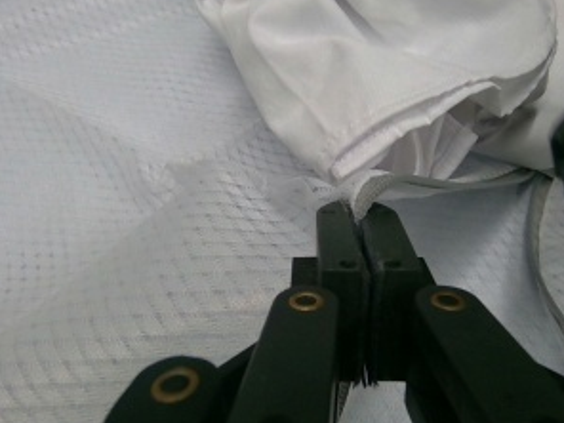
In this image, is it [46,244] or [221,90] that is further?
[221,90]

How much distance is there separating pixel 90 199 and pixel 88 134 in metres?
0.04

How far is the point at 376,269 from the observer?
0.08 meters

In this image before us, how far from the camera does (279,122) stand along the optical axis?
0.521 feet

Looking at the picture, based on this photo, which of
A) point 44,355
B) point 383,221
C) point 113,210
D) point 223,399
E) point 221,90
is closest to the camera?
point 223,399

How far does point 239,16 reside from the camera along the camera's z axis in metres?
0.18

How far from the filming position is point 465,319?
0.07 meters

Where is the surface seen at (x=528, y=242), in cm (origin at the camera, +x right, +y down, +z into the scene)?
(10.2, 1.3, 16.3)

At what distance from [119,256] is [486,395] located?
0.514 ft

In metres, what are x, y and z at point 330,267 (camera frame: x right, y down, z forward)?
(0.009, 0.011, 0.079)

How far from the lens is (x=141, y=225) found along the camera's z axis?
0.600 feet

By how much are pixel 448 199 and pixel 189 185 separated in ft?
0.38

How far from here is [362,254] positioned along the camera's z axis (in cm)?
8.9

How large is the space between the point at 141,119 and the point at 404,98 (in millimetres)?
146

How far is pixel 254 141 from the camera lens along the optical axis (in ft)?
0.67

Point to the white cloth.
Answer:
(402, 69)

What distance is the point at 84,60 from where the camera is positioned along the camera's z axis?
0.807ft

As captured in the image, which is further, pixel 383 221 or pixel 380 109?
pixel 380 109
